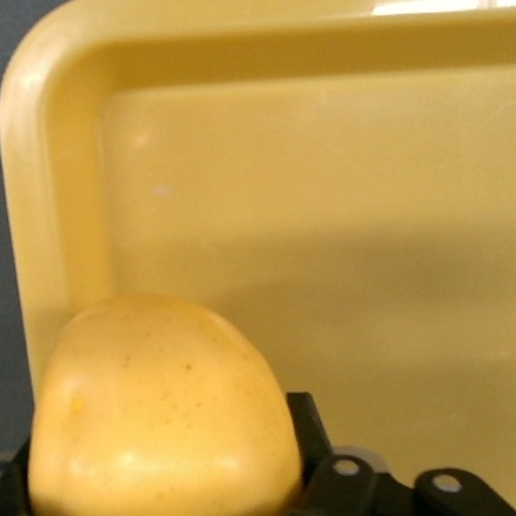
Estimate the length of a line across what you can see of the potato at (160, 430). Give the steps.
True size ≈ 5.6 cm
Edge pixels: (32, 430), (292, 430)
Size in the image = 292 - 32 = 260 px
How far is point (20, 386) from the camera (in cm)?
19.2
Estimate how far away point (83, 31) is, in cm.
14.8
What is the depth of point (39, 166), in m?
0.154
